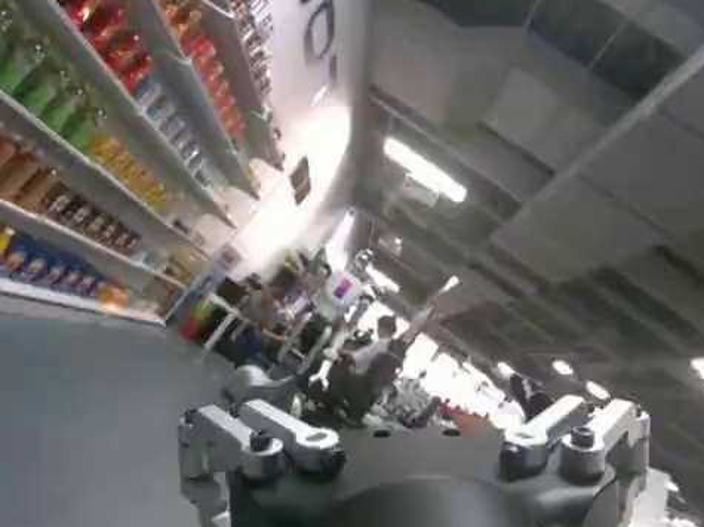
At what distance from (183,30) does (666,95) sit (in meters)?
2.406

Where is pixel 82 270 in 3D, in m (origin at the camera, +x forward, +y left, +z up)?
(2.796, 1.481, -0.038)

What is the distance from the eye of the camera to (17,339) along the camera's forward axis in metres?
2.142

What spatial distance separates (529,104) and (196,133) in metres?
2.609

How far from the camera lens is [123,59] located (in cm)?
190.1

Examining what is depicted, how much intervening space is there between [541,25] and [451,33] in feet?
2.768

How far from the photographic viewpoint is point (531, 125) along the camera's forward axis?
411.6 centimetres

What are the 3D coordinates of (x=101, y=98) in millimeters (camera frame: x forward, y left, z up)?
(2102, 1033, 683)

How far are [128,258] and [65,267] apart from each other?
51.4cm

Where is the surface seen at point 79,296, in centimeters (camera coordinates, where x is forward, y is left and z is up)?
(291.8, 156.3, -19.3)

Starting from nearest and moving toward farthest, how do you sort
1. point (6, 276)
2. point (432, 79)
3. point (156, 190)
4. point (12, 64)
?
point (12, 64) → point (6, 276) → point (156, 190) → point (432, 79)

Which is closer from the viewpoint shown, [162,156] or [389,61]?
[162,156]

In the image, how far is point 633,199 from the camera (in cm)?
330.4

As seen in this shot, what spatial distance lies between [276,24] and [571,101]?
85.46 inches

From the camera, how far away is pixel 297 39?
3519mm

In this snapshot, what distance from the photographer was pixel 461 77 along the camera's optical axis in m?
4.319

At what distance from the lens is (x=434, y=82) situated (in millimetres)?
4632

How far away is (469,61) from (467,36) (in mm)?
231

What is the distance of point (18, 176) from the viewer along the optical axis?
5.901 ft

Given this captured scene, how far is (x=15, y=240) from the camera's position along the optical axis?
215.4 cm

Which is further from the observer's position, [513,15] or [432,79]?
[432,79]

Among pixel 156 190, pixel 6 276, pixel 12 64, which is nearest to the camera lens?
pixel 12 64
